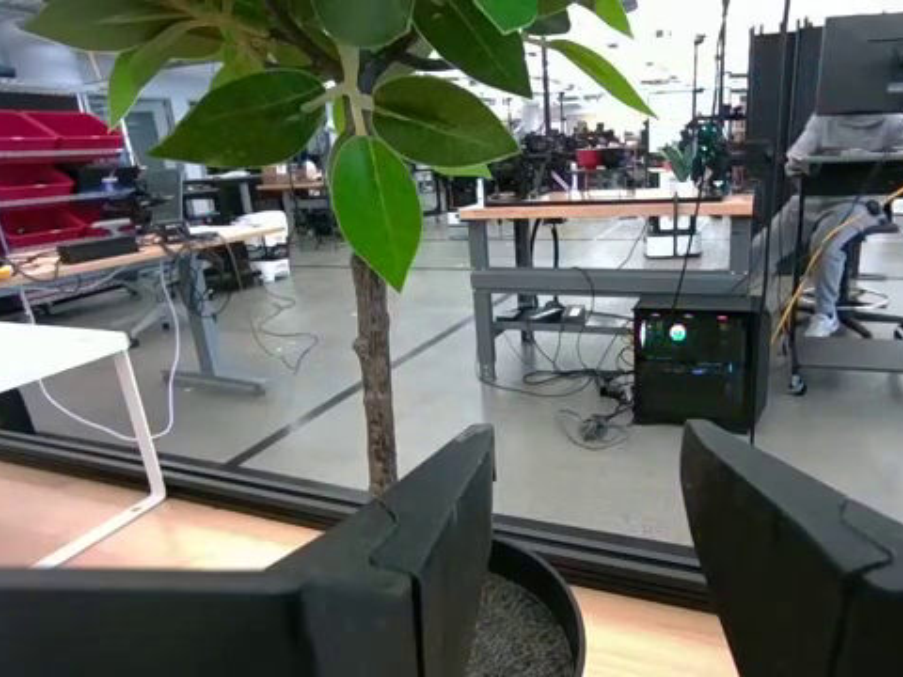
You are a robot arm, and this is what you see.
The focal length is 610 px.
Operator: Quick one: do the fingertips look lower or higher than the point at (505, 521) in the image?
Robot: higher
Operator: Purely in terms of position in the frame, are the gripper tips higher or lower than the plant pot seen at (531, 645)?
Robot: higher
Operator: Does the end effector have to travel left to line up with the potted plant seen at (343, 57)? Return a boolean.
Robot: true
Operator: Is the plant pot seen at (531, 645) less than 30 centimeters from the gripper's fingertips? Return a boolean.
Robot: true
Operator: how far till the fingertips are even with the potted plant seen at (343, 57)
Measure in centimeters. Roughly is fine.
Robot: 5 centimeters
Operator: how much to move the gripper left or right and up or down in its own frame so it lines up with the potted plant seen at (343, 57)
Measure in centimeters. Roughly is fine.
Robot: left by 5 centimeters, up by 7 centimeters
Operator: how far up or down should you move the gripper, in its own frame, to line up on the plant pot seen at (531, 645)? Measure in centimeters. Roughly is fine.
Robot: down by 12 centimeters
